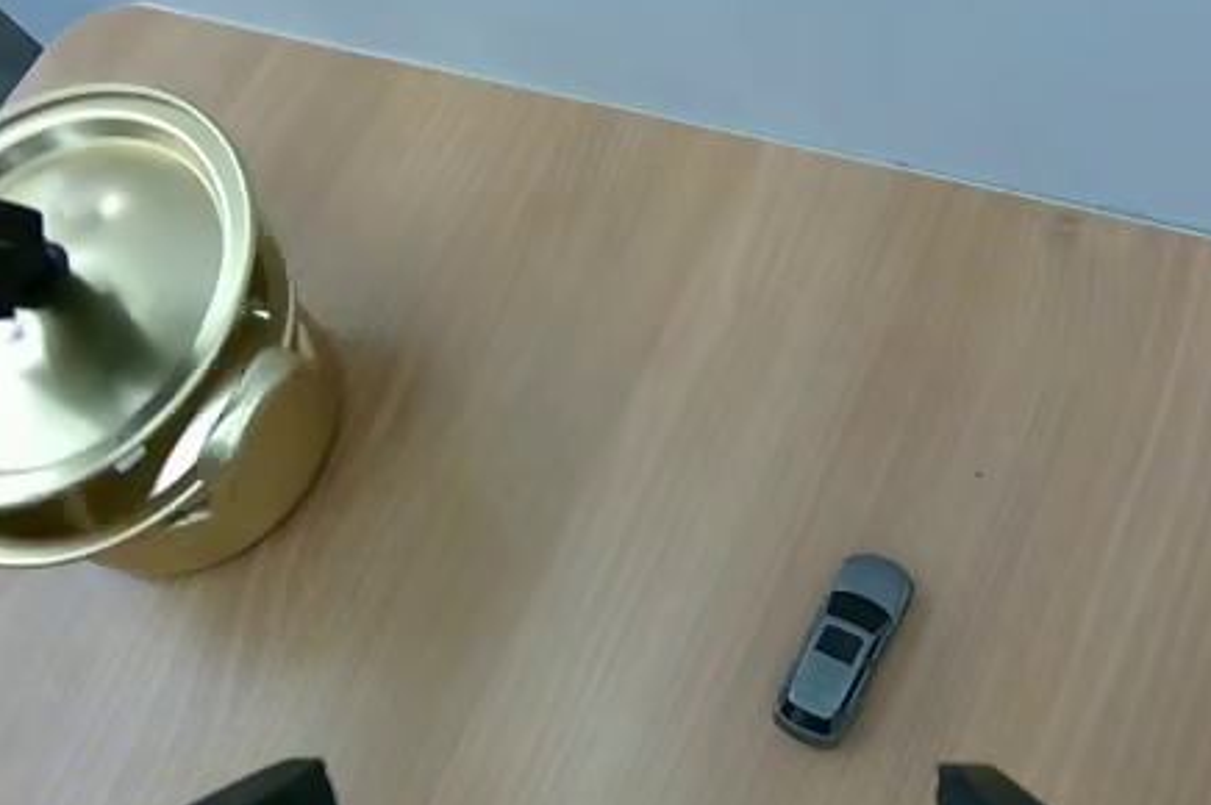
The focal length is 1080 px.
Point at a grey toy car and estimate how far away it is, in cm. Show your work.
Position in the image: (854, 625)
Edges: (797, 739), (888, 558)
Size in pixels = √((888 - 797)² + (739 - 558)²) = 203 px
True size ≈ 6.8 cm
Distance from the camera = focal length · true size / size in pixels = 1080 · 6.8 / 203 = 36.2 cm
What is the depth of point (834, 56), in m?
0.399
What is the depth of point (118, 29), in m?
0.577
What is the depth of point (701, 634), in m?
0.387
